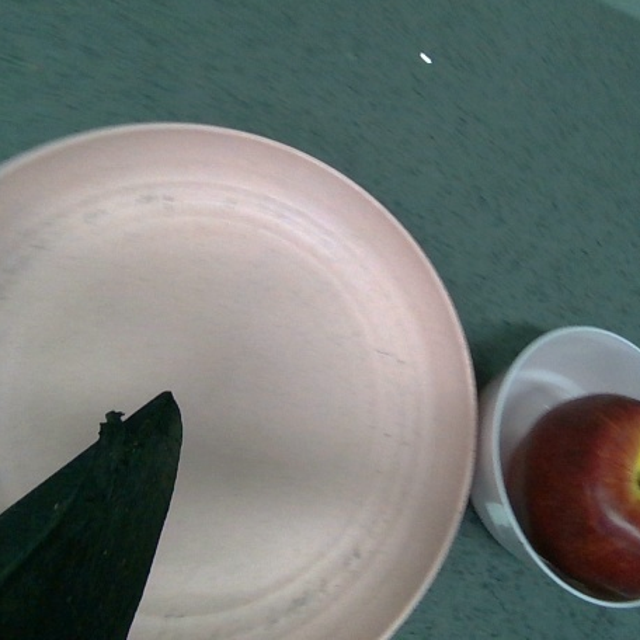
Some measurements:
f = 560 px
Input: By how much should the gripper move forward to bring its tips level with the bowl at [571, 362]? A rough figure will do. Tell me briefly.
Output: 154 millimetres more.
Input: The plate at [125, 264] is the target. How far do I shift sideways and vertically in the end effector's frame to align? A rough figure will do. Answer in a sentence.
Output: It's 106 millimetres to the left and 33 millimetres down in the gripper's frame.
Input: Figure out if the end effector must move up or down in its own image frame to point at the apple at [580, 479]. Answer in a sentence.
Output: Move down in the image.
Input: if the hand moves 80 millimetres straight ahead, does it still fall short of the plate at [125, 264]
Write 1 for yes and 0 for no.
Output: 1
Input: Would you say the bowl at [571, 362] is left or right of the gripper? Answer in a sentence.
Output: I'd say right.
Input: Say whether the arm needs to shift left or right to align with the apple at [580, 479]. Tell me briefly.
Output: Right!
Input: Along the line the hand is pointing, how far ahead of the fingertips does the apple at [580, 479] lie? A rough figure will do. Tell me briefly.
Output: Roughly 77 millimetres.
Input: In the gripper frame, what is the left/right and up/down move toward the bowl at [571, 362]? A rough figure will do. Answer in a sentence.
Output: To center the bowl at [571, 362] on the tool axis, the gripper moves 99 millimetres to the right and 98 millimetres down.
